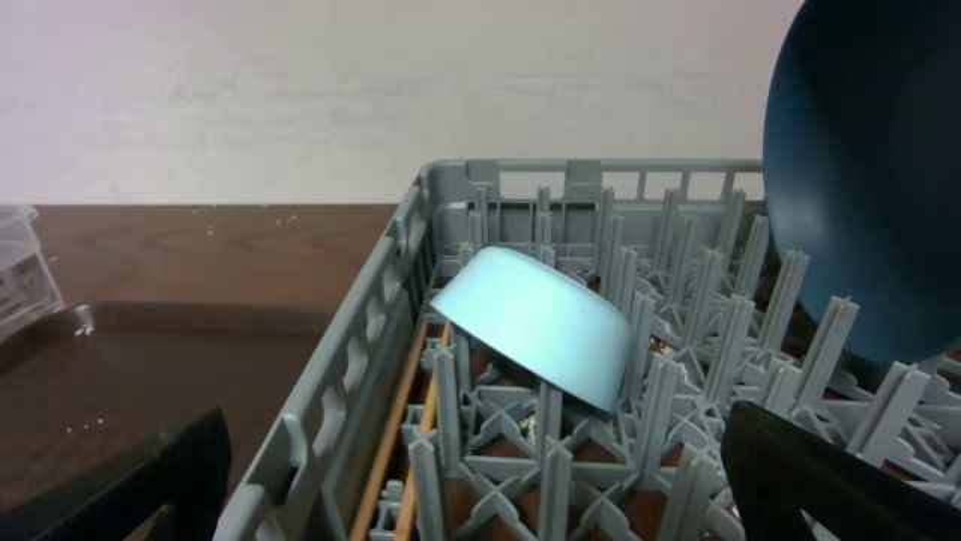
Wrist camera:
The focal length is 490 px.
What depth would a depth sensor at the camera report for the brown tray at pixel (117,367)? about 369mm
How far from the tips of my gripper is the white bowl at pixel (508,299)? about 143mm
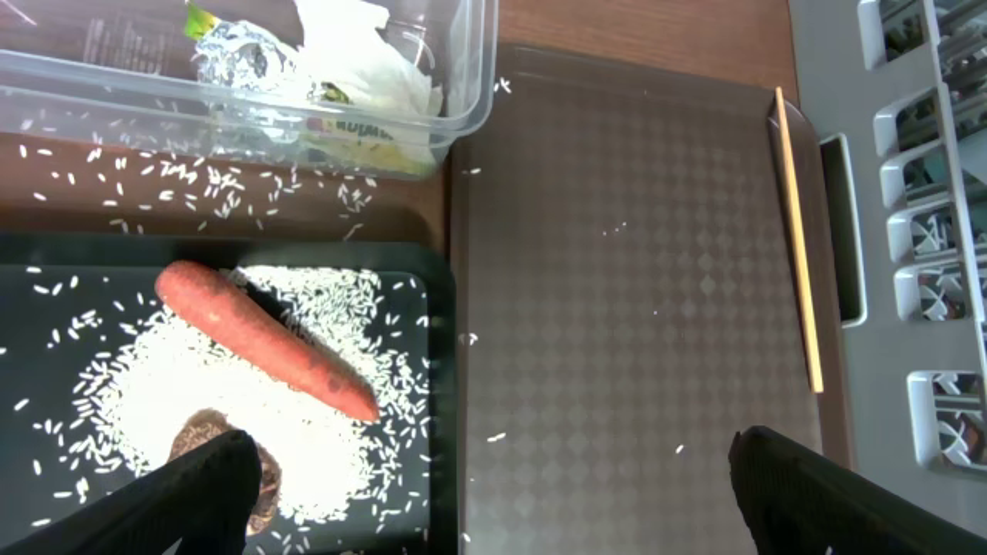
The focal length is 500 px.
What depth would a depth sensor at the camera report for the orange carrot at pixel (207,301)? about 252mm
